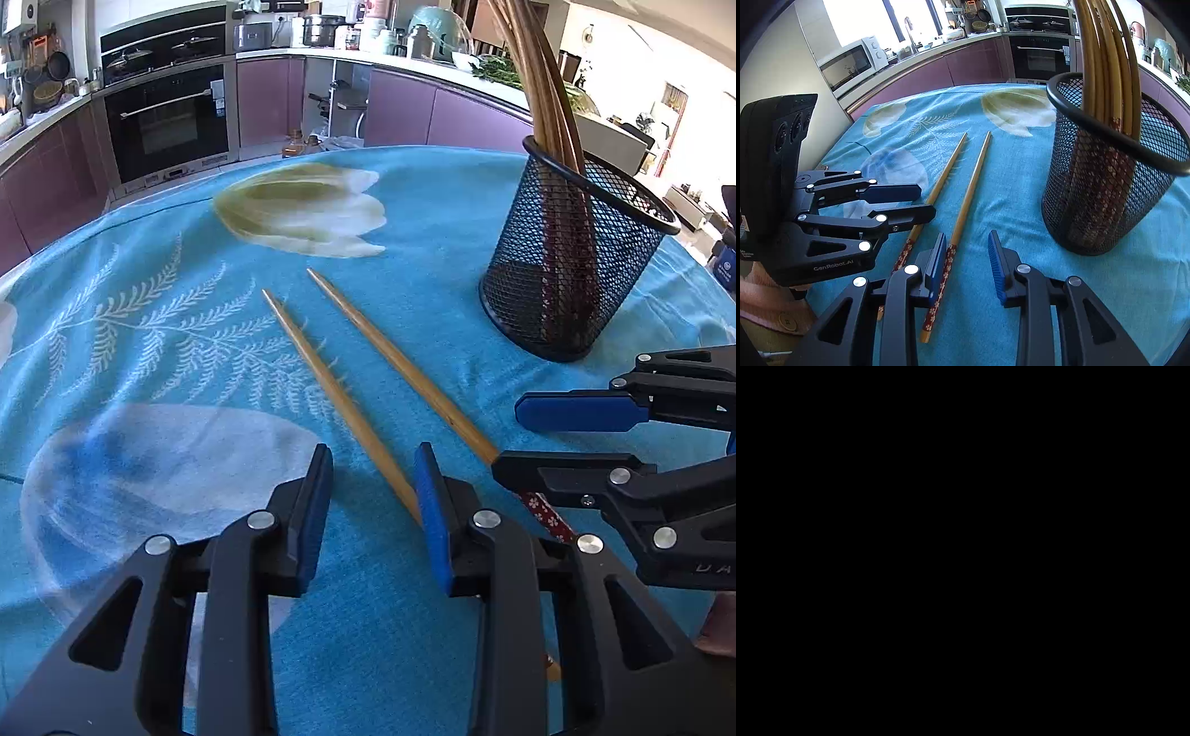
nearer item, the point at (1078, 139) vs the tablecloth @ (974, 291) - The point at (1078, 139)
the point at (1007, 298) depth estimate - 6.5 cm
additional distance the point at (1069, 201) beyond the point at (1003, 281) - 2.3 cm
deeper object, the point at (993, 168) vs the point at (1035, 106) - The point at (1035, 106)
